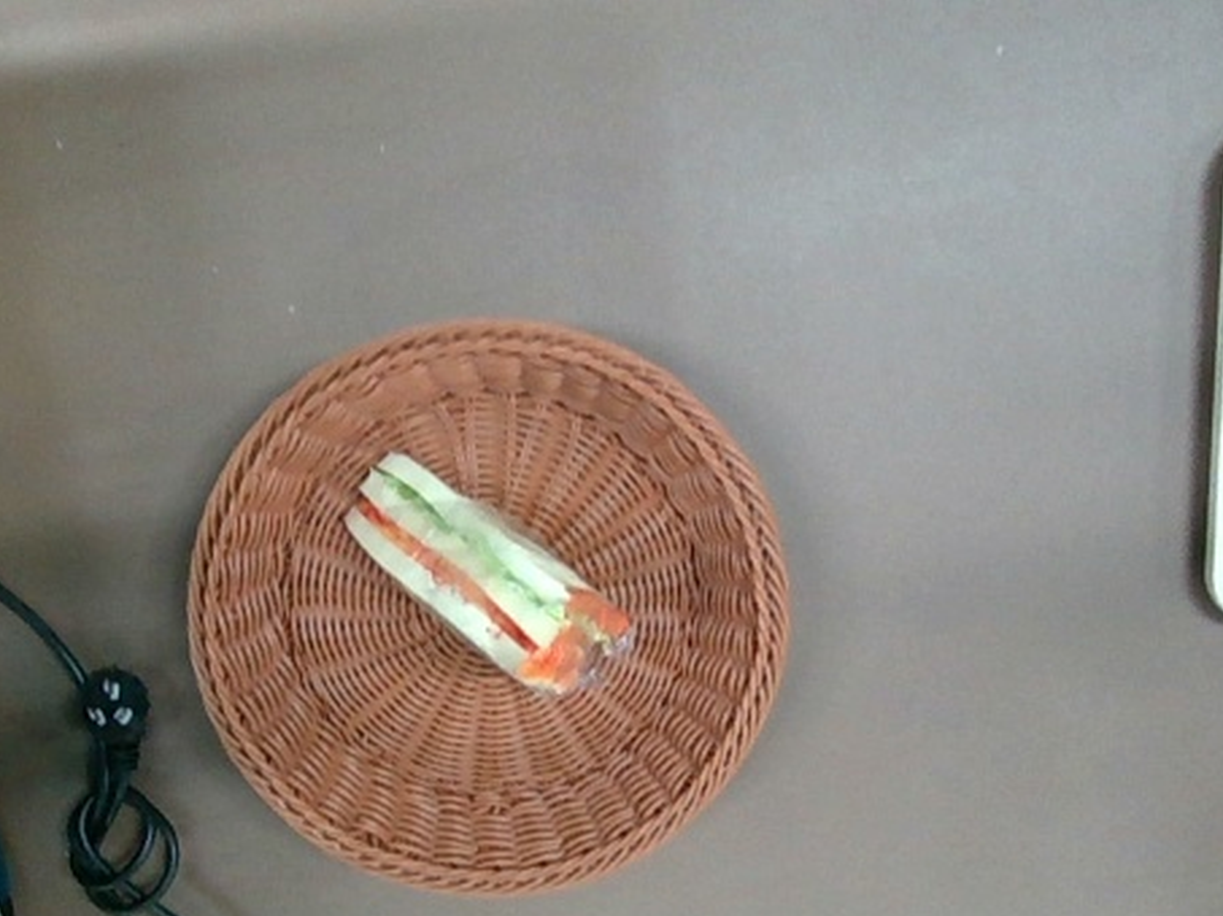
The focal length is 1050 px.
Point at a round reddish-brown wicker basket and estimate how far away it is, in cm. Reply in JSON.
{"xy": [311, 749], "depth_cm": 55.6}
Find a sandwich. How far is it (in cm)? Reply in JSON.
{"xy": [487, 568], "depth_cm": 47.4}
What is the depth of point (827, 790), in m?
0.60
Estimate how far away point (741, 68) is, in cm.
51.7
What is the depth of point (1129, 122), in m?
0.52
